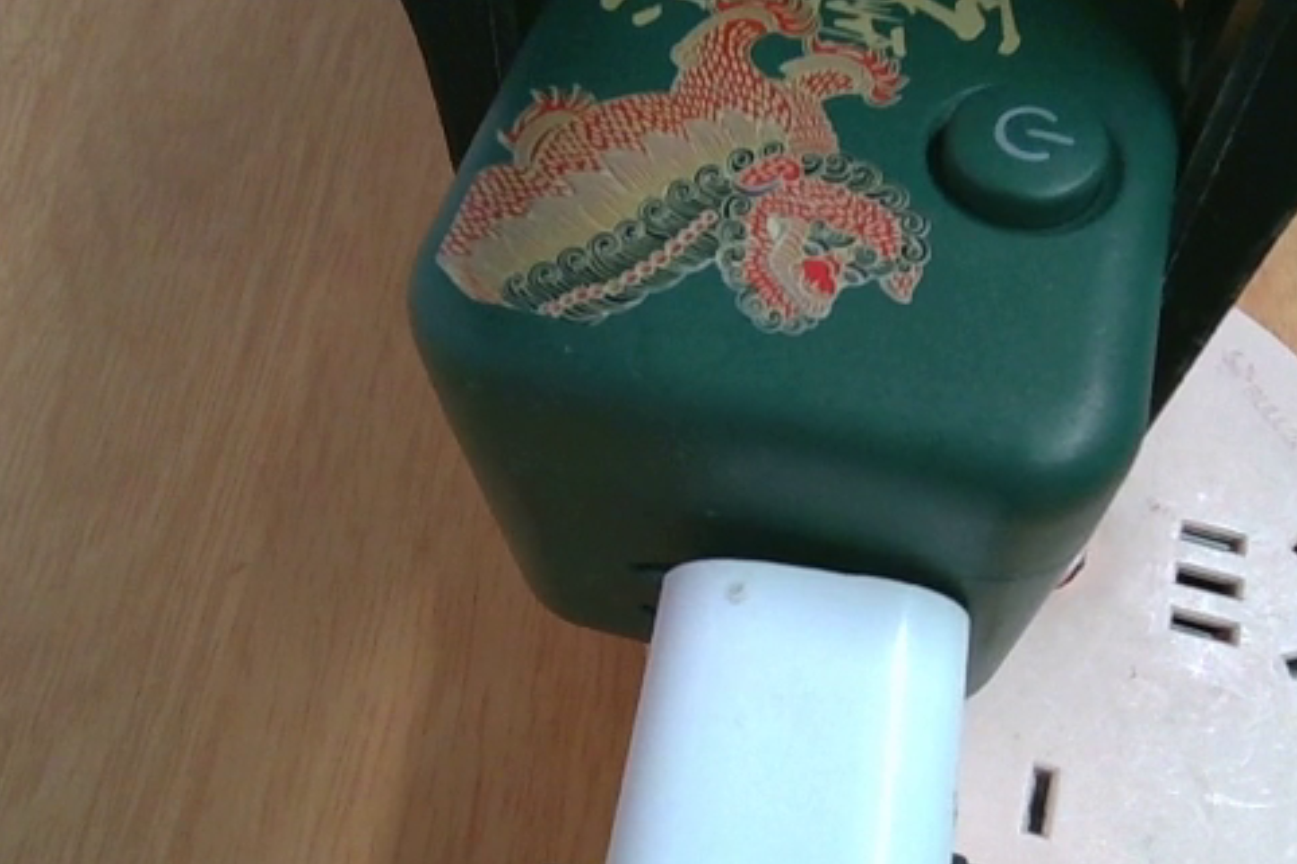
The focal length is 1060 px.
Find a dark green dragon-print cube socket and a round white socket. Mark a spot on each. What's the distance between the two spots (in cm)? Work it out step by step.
Dark green dragon-print cube socket: pixel (789, 278), depth ≈ 7.6 cm
Round white socket: pixel (1196, 722), depth ≈ 12.8 cm
Gap across the image ≈ 6.5 cm
Depth gap = 12.8 - 7.6 = 5.2 cm
Total distance = √(gap across the image² + depth gap²) = √(6.5² + 5.2²) = 8.3 cm
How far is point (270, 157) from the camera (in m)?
0.20
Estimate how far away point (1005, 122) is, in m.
0.08
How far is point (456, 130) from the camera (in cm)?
9.9
